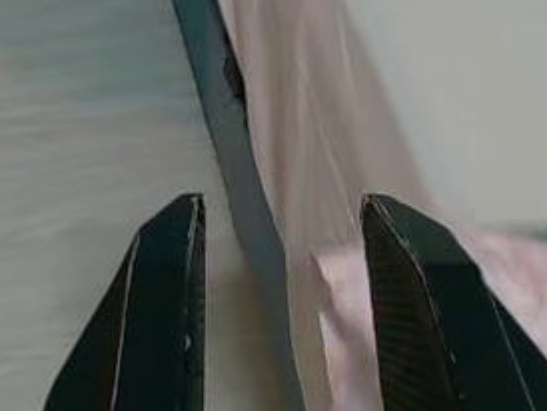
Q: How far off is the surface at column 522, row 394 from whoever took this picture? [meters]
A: 0.079m
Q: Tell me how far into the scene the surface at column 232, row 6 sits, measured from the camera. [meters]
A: 0.640m
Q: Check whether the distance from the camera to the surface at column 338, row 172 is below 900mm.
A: yep
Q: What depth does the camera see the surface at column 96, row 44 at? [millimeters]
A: 958mm
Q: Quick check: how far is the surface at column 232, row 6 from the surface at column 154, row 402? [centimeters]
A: 59.3cm
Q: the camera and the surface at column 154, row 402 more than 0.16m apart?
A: nope
